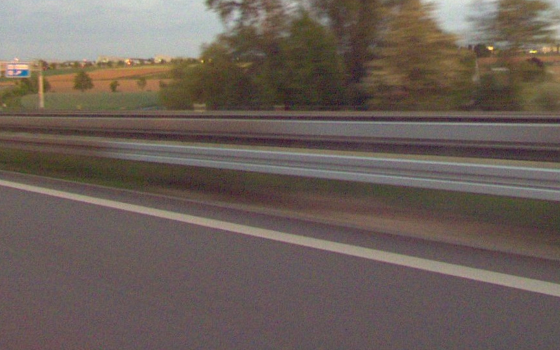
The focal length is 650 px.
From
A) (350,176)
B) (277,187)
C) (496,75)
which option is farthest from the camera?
(496,75)

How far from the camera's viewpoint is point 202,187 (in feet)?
36.4

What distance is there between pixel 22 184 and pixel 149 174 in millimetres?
2610

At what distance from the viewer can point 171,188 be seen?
455 inches

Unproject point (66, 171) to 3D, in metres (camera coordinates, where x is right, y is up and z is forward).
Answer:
(-4.46, 0.13, 14.51)

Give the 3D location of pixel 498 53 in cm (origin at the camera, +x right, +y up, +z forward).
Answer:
(2170, 1165, 6120)

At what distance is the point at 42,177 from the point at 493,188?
1018 cm

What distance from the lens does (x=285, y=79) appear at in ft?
233

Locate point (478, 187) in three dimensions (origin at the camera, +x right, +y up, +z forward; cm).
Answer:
(206, -13, 653)

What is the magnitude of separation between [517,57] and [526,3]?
10.00m

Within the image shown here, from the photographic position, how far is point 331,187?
9.77 meters

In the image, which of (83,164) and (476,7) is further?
(476,7)

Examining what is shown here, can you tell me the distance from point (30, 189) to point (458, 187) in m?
8.57

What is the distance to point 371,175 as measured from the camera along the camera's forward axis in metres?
7.66

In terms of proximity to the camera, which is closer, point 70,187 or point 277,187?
point 277,187

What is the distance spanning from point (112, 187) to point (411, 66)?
1910 inches

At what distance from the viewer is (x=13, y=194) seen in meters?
11.9

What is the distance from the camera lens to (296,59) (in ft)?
236

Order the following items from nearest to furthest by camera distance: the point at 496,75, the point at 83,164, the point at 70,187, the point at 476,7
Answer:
the point at 70,187 < the point at 83,164 < the point at 496,75 < the point at 476,7

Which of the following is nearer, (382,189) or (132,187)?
(382,189)

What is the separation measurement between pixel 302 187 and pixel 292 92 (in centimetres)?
6129

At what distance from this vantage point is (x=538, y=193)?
20.0ft

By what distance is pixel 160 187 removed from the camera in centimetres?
1176
